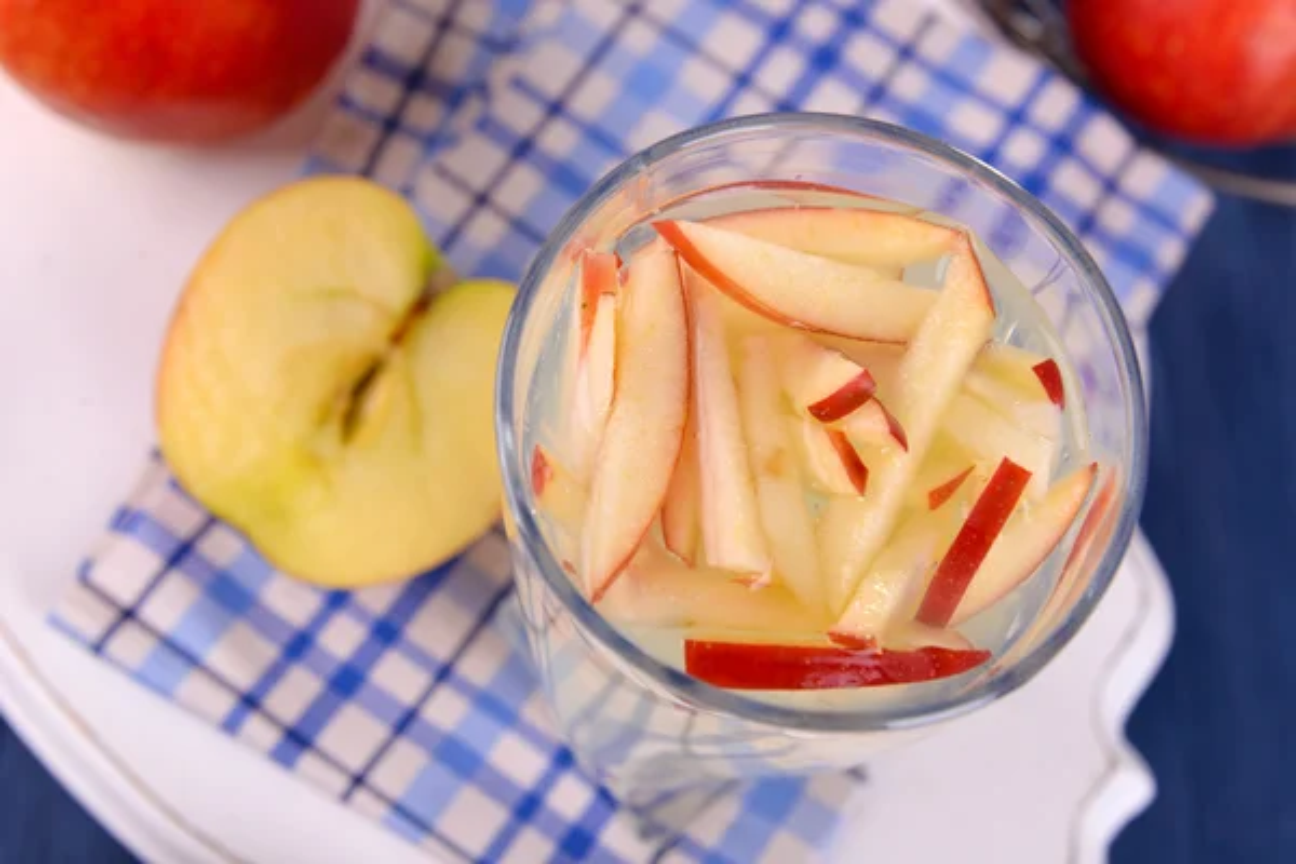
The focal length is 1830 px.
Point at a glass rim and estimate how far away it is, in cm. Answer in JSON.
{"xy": [729, 696], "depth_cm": 21.9}
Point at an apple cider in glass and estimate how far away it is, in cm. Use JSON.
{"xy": [806, 452], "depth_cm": 24.2}
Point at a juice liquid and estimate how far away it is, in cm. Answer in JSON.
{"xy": [945, 446], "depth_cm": 24.7}
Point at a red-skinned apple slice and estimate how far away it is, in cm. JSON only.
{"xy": [919, 420], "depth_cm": 24.2}
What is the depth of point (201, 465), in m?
0.293
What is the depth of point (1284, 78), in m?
0.354
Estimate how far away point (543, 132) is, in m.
0.331
